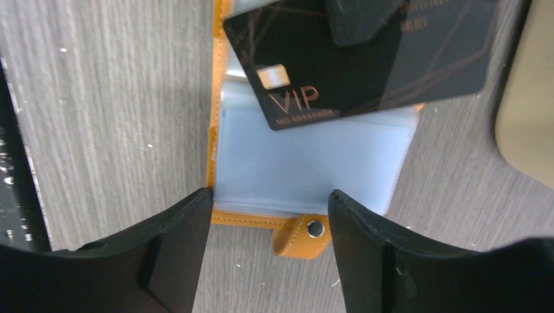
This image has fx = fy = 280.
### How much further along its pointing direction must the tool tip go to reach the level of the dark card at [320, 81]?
Around 0.9 centimeters.

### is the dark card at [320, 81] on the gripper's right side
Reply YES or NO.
YES.

